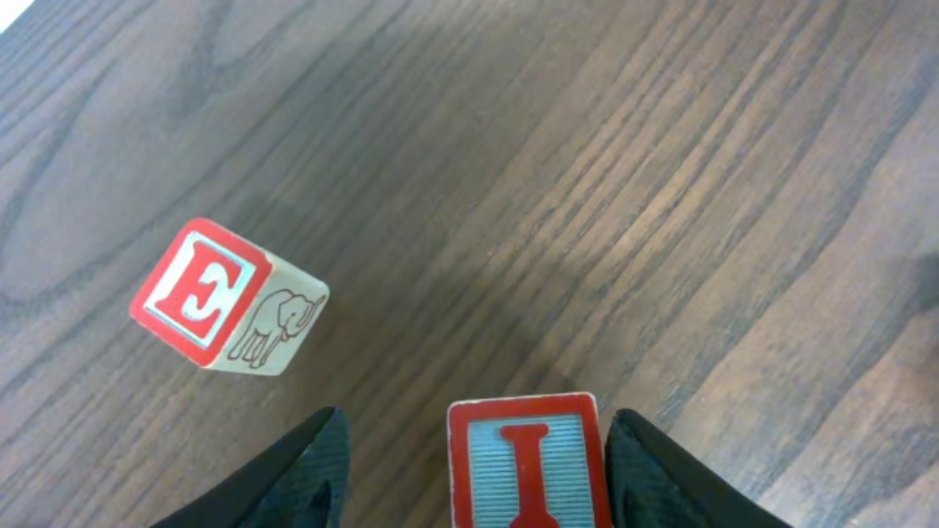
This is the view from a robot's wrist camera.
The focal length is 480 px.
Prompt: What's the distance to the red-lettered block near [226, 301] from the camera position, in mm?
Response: 107

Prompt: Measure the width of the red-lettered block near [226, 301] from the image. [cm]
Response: 2.9

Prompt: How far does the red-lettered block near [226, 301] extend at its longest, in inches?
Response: 1.6

